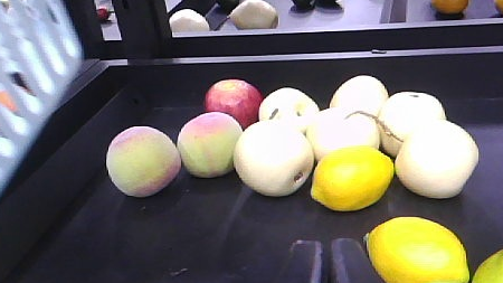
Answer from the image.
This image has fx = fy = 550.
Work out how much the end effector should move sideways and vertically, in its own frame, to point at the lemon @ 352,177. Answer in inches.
1.4 inches to the right and 6.2 inches down
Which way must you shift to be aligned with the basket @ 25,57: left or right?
left
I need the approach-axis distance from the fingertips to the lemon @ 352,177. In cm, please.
39.8 centimeters
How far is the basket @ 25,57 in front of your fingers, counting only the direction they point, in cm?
24.8 centimeters
